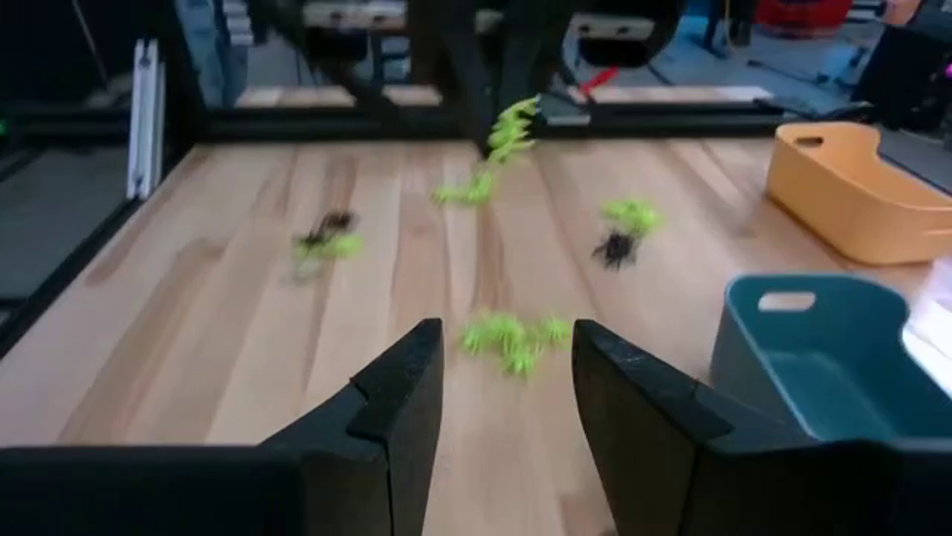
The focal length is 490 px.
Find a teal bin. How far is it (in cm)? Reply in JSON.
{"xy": [811, 362], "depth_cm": 29.2}
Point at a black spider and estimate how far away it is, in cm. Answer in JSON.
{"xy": [616, 252], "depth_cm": 38.6}
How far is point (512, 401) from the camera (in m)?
0.27
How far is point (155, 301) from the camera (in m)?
0.33
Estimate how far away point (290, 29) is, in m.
0.23
